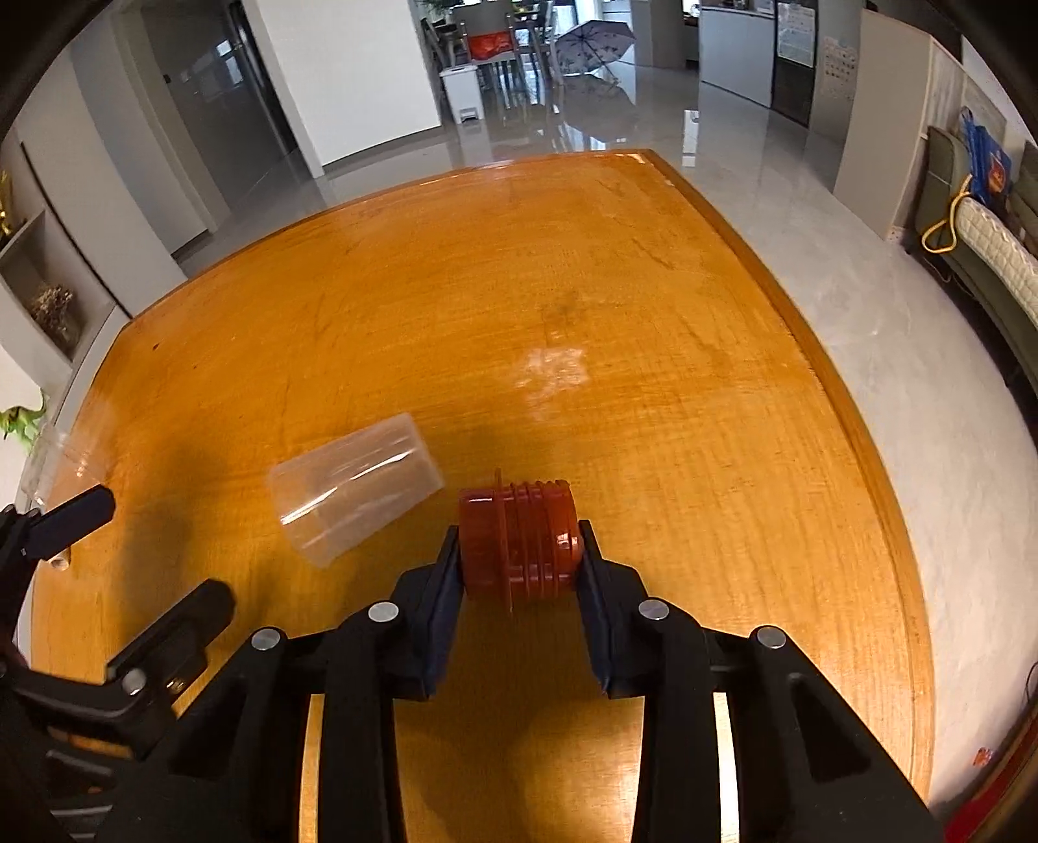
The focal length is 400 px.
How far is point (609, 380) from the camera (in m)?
0.171
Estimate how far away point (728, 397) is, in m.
0.158
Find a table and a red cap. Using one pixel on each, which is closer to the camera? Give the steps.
Table: pixel (649, 292), depth ≈ 19.8 cm
Red cap: pixel (519, 548), depth ≈ 10.4 cm
Depths: 10.4 < 19.8
Closer to the camera: red cap
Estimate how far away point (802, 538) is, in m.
0.122
